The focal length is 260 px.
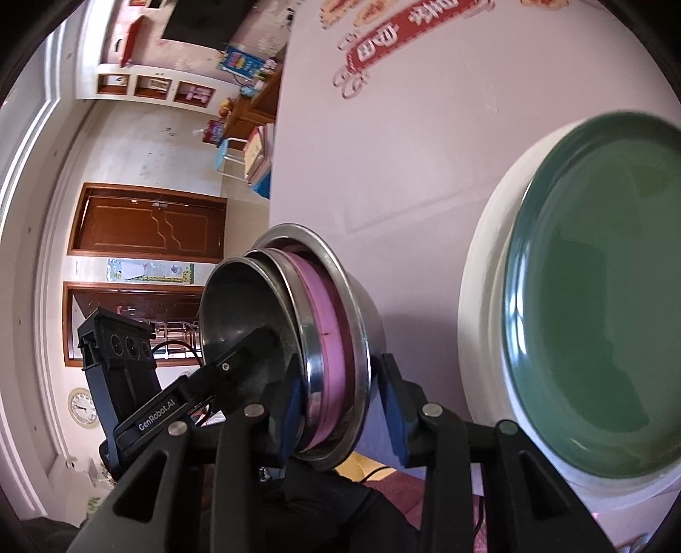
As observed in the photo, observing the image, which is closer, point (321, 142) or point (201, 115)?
point (321, 142)

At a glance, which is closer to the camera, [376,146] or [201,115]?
[376,146]

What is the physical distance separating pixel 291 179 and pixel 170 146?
3595 millimetres

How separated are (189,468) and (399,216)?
0.648ft

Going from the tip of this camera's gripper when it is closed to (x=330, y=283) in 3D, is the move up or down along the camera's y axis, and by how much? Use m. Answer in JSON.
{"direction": "up", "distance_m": 0.041}

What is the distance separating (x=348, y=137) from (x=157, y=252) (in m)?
3.216

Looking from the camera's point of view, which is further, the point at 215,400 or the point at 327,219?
the point at 327,219

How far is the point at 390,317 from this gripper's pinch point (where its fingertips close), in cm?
7.8

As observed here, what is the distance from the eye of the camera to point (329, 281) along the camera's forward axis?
0.122 meters

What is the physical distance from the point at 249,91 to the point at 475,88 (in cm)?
239.0

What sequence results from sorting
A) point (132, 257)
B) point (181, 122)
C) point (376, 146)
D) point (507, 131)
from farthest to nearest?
point (181, 122), point (132, 257), point (376, 146), point (507, 131)

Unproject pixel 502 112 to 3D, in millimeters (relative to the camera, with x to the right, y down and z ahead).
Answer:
(110, -125, 121)

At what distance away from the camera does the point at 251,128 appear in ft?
6.187

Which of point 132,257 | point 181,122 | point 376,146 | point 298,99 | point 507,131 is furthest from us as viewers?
point 181,122

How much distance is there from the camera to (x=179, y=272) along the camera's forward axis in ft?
8.570

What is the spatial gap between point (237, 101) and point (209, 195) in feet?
4.877

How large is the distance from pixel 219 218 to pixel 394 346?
3469mm

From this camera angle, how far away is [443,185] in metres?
0.163

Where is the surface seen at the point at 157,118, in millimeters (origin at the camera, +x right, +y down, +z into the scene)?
(-2553, -2401, 2271)

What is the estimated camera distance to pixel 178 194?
2.610 m

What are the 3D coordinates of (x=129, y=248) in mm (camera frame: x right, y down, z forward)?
(-2532, -535, 2289)

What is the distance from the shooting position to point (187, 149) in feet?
8.749

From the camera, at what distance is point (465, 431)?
0.062 m

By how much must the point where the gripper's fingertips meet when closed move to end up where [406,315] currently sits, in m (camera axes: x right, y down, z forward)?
(0.045, -0.020, 0.057)

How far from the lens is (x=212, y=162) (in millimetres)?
2924

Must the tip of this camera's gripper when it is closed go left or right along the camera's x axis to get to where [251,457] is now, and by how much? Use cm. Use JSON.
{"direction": "left", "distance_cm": 2.5}

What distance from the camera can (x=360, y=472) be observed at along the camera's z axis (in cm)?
57.6
